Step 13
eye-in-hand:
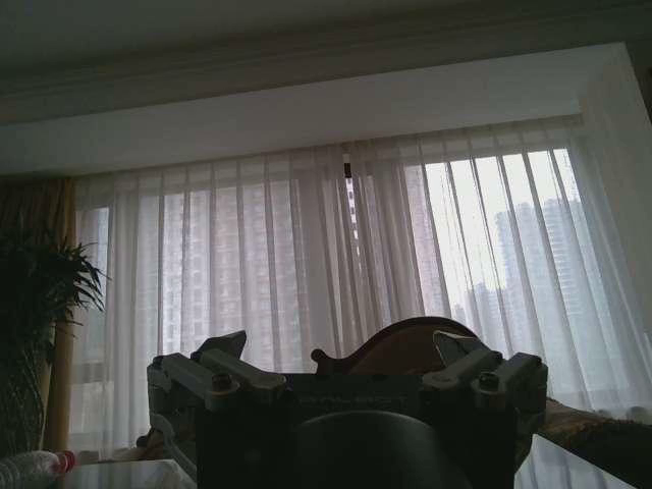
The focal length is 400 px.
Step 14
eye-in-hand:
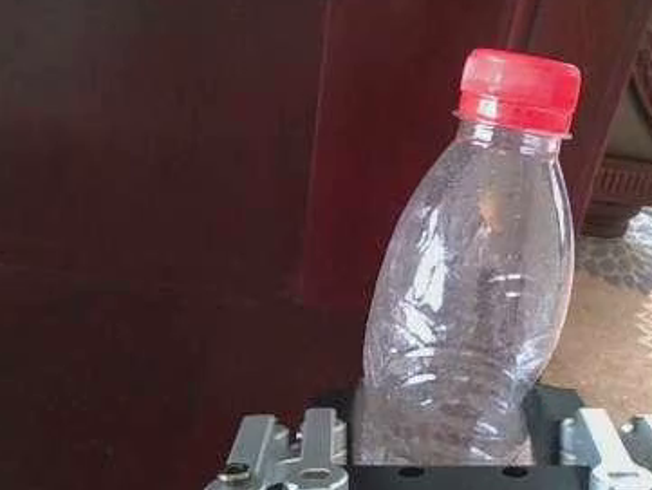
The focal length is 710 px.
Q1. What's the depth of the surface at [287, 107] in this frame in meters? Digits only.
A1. 0.77

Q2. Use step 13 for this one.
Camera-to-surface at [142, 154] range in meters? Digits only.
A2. 2.54

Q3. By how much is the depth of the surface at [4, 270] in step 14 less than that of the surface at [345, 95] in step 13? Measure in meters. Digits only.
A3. 1.20

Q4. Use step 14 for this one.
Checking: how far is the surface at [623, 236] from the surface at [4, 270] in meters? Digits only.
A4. 1.01

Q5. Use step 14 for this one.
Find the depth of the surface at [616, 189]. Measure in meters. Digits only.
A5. 1.15

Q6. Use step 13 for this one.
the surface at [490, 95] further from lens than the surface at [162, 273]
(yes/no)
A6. No

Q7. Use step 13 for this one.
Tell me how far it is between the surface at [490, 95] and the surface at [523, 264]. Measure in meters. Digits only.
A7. 1.06

